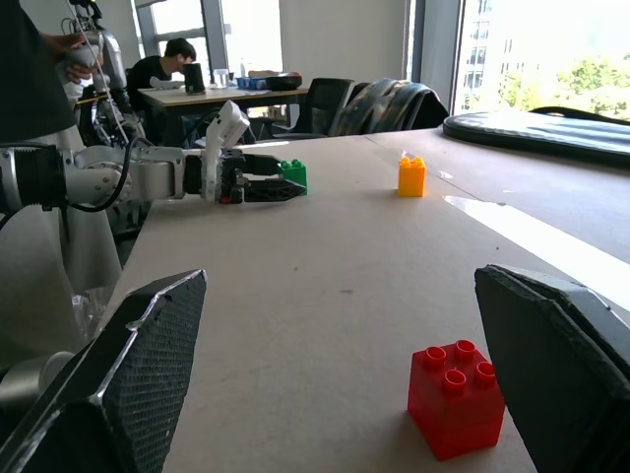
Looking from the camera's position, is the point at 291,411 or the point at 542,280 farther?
the point at 291,411

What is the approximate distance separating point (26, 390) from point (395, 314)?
294 mm

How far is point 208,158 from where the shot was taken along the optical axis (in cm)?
45.1

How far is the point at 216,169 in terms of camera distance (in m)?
0.454

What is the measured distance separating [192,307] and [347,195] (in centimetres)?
41.4

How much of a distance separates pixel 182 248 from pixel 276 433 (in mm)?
232

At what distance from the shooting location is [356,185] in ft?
1.722

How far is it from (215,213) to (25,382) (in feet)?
0.783

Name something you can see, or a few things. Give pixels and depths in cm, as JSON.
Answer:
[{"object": "red cube", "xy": [456, 397], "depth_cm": 16.1}]

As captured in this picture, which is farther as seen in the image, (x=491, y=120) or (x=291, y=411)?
(x=491, y=120)

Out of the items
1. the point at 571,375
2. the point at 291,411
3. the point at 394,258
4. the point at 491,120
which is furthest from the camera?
the point at 491,120

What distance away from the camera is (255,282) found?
316mm

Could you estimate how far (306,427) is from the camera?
0.632 ft

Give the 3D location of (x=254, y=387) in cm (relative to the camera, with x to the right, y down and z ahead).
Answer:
(-3.1, 8.4, 21.7)

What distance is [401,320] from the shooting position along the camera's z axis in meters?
0.264

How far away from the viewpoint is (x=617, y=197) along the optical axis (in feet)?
1.441

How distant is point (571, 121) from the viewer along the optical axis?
0.720 m

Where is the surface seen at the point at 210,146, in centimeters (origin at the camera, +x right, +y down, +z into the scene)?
(-11.4, -10.4, 45.0)
